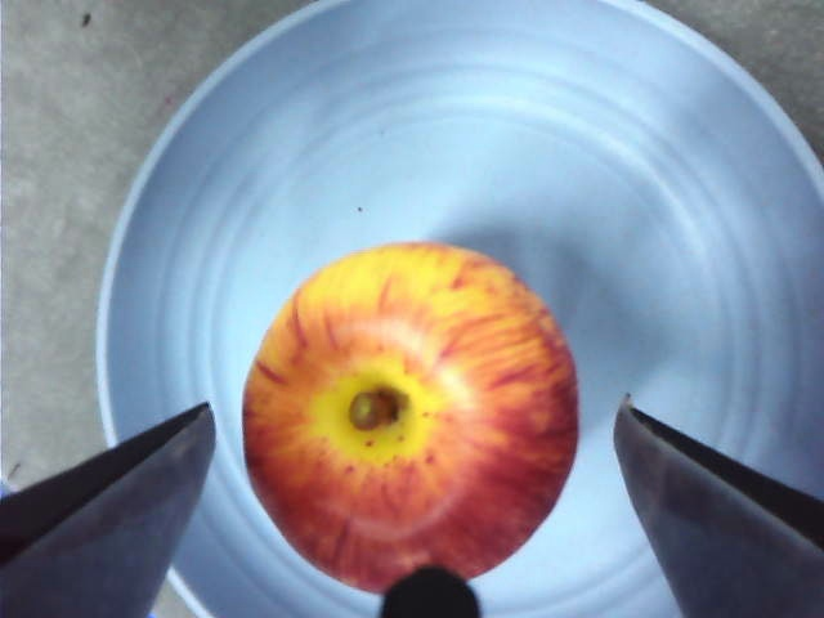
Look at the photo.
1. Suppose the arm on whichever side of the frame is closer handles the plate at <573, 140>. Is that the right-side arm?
yes
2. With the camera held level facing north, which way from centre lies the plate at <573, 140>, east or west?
east
